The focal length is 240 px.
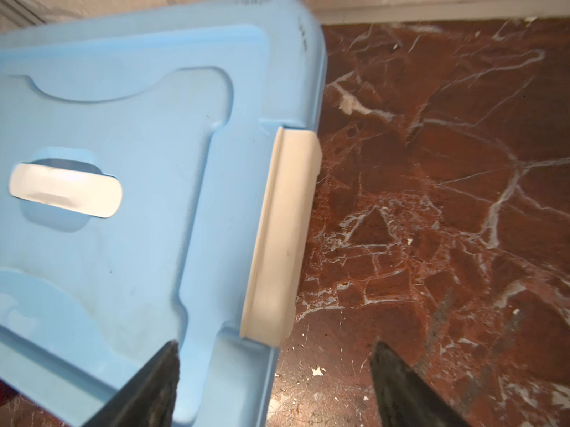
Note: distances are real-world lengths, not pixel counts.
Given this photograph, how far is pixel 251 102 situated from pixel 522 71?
11.77 inches

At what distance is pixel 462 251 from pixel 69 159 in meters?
0.349

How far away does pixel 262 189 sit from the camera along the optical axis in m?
0.119

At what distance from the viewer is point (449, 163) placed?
262 millimetres

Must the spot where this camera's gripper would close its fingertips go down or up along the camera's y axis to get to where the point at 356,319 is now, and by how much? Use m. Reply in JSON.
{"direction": "down", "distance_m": 0.055}

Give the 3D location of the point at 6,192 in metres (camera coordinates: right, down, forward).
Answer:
(-0.217, -0.015, 0.175)

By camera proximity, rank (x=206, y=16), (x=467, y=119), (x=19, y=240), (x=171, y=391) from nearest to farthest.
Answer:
(x=171, y=391) → (x=206, y=16) → (x=19, y=240) → (x=467, y=119)

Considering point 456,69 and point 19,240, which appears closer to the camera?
point 19,240

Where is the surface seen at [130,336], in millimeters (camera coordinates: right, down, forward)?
(-89, 67, 134)

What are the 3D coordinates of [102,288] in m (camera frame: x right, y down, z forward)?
(-0.114, 0.044, 0.144)

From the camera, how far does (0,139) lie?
18.5 centimetres

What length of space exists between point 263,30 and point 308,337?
0.879 ft

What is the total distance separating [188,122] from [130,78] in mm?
65

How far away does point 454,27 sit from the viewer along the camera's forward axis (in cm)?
28.1

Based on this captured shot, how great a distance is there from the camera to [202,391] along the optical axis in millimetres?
111

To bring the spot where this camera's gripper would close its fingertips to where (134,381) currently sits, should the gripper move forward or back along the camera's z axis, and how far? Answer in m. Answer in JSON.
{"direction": "back", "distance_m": 0.023}

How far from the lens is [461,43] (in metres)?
0.277

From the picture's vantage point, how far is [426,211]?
0.261 m

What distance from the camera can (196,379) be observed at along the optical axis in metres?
0.115

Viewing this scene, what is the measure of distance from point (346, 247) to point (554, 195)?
191 millimetres

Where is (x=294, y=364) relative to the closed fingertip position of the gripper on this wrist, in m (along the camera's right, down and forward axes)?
(0.016, 0.110, 0.179)

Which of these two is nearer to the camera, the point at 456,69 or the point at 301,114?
the point at 301,114

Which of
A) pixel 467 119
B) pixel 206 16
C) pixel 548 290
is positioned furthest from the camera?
pixel 467 119

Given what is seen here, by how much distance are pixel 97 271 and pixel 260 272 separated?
0.375 feet

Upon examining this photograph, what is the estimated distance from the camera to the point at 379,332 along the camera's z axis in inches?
10.08

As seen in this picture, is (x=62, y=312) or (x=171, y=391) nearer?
(x=171, y=391)

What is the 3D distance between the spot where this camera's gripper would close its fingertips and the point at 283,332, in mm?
15
